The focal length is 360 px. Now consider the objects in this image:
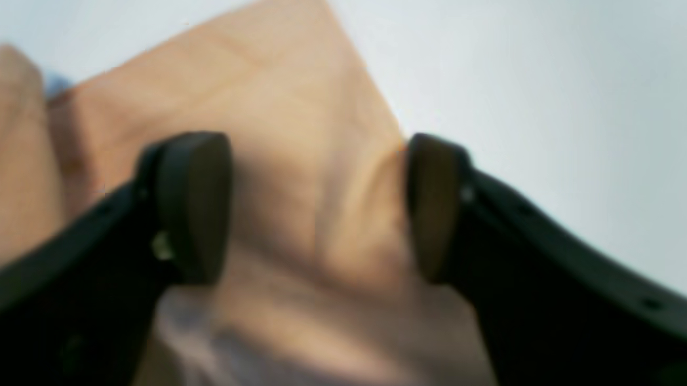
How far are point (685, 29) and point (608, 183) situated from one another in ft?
0.210

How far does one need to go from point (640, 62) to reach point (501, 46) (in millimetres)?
49

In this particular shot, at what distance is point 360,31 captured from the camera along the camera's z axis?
0.128m

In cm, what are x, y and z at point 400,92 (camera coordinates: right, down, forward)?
(2.0, -3.6, 12.8)

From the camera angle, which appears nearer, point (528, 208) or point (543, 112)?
point (528, 208)

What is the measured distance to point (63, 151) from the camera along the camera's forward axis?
0.105 meters

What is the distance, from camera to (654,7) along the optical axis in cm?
13.3

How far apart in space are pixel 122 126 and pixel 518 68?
0.438ft

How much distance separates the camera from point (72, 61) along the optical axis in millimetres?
120

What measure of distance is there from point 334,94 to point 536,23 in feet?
0.247

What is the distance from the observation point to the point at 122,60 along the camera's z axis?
12.2 cm

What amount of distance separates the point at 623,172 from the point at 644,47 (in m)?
0.045

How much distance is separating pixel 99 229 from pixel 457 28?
0.412 ft

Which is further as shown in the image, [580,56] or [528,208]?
[580,56]

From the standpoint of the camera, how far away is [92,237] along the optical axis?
65mm

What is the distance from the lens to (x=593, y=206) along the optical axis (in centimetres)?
12.9

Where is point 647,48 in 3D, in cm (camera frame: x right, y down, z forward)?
(10.7, -5.1, 13.2)

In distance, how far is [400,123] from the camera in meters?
0.127

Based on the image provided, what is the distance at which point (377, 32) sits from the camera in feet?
0.420

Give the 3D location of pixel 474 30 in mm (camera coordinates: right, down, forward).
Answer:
(46, -58, 128)
